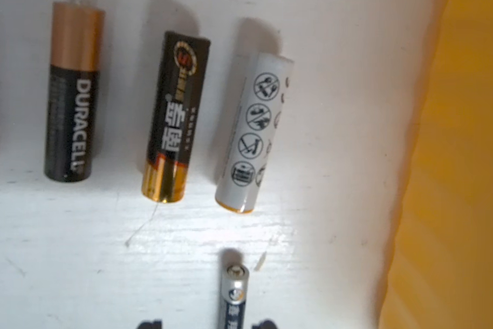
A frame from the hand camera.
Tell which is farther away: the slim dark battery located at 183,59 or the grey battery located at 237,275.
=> The grey battery
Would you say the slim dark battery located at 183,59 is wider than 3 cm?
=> No
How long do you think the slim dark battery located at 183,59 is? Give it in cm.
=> 4.8 cm
